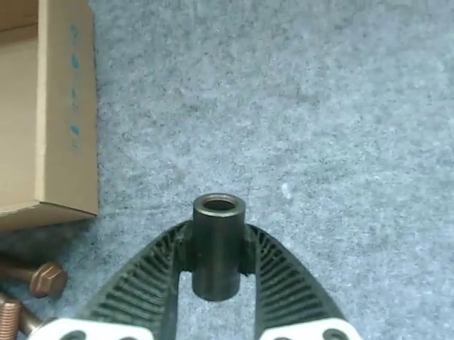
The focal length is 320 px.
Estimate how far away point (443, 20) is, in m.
0.21
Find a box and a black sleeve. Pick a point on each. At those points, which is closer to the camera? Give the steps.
Box: at (64, 142), depth ≈ 16.9 cm
Black sleeve: at (216, 248), depth ≈ 10.9 cm
Comparison: 10.9 < 16.9
Answer: black sleeve
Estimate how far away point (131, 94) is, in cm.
21.4
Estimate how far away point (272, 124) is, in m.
0.20
